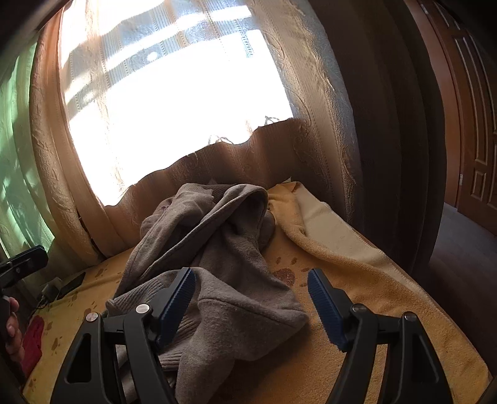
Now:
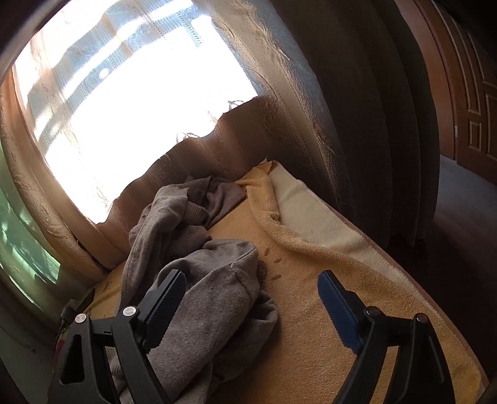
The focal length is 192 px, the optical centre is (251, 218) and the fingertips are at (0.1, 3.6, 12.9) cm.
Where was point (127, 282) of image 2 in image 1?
[133, 265]
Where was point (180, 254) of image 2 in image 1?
[195, 249]
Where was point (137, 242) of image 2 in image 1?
[153, 229]
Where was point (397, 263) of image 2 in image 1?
[412, 279]
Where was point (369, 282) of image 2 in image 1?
[393, 290]
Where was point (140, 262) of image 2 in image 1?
[153, 249]
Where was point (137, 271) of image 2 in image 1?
[146, 257]
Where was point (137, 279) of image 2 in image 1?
[144, 265]
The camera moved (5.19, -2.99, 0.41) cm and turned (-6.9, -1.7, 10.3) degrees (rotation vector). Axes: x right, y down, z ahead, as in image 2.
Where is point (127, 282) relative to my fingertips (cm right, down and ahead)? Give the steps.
In image 1: (133, 265)
Lens distortion: too large to triangulate
Depth ≈ 23.6 cm
Right of the camera ≈ -18.8 cm
Down from the camera ≈ 9.8 cm
Offset = (right, down, depth) - fingertips = (-18.8, 9.8, 23.6) - (0.1, 3.6, 12.9) = (-18.9, 6.2, 10.7) cm
Between the fingers? no
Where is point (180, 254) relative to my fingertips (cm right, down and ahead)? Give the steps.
In image 1: (195, 249)
Lens distortion: too large to triangulate
Depth ≈ 31.7 cm
Right of the camera ≈ -12.5 cm
Down from the camera ≈ 6.3 cm
Offset = (right, down, depth) - fingertips = (-12.5, 6.3, 31.7) - (0.1, 3.6, 12.9) = (-12.6, 2.7, 18.8) cm
Between the fingers? no
